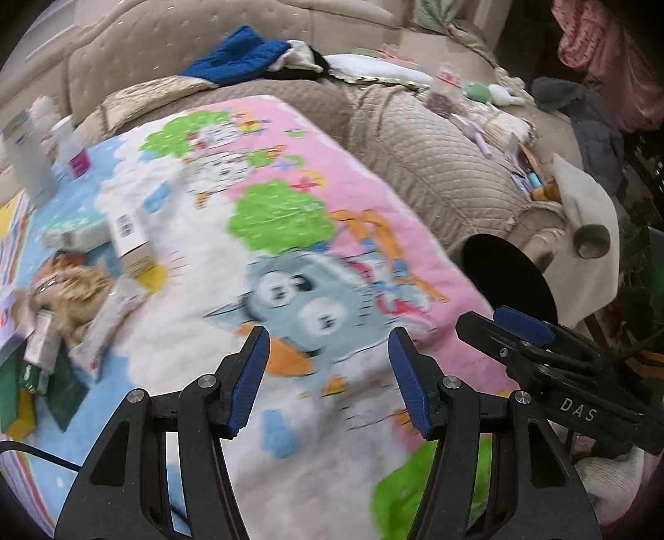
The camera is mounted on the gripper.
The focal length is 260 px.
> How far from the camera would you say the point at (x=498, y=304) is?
0.39 m
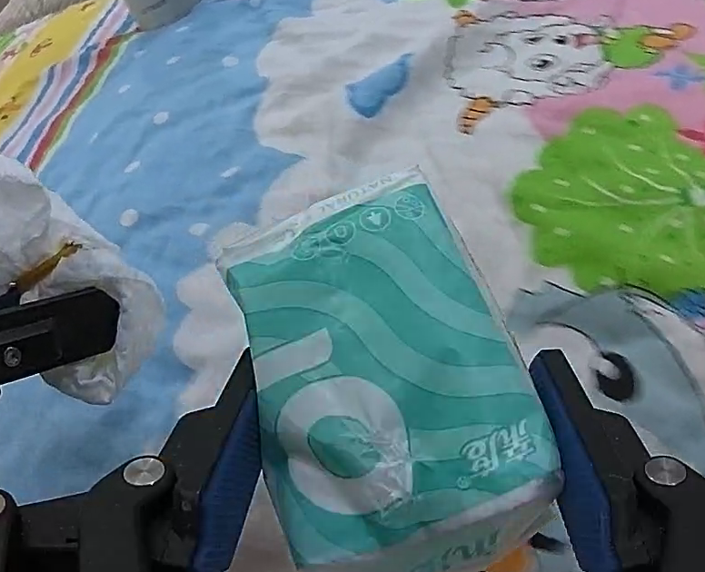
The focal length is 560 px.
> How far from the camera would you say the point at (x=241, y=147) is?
0.28 m
